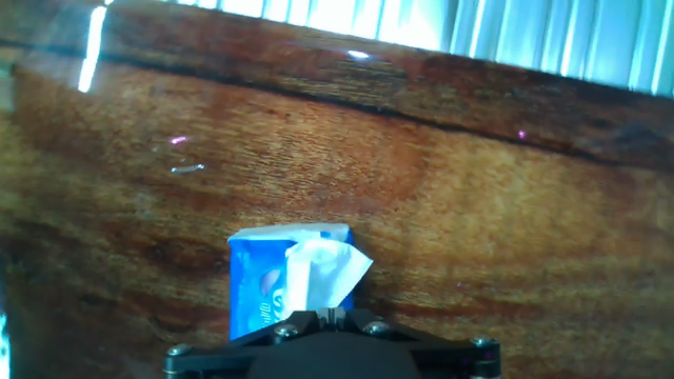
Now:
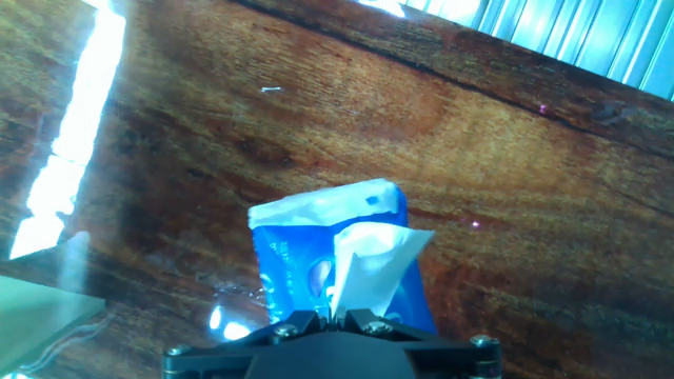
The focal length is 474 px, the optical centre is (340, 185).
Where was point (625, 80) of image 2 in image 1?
[654, 89]
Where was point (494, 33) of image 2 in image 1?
[471, 53]
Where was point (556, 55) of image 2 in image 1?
[558, 69]
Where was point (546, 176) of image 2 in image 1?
[578, 233]
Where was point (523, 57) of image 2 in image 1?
[517, 78]
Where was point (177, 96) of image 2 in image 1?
[57, 197]
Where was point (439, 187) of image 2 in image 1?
[437, 270]
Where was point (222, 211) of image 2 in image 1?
[135, 349]
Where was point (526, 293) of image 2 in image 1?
out of view
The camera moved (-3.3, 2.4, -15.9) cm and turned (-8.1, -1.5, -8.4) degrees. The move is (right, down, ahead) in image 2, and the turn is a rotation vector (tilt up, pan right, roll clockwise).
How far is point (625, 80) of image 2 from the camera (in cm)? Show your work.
Match in image 1: (654, 89)
Lens distortion: small
Without the rotation = (654, 89) rotated by (8.1, 1.5, 8.4) degrees = (699, 66)
Disparity in x = 699 - 625 = 74 px
Pixels from centre = 699 - 340 = 359 px
Depth = (focal length · move right - pixels from centre · move ahead) / disparity = (474 · (-3.3) - 359 · (-15.9)) / 74 = (-1564.2 - (-5708.1)) / 74 = 4143.9 / 74 = 56.0 cm
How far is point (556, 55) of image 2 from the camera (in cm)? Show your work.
Match in image 1: (558, 69)
Lens distortion: small
Without the rotation = (558, 69) rotated by (8.1, 1.5, 8.4) degrees = (603, 30)
Disparity in x = 603 - 556 = 47 px
Pixels from centre = 603 - 340 = 263 px
Depth = (focal length · move right - pixels from centre · move ahead) / disparity = (474 · (-3.3) - 263 · (-15.9)) / 47 = (-1564.2 - (-4181.7)) / 47 = 2617.5 / 47 = 55.7 cm
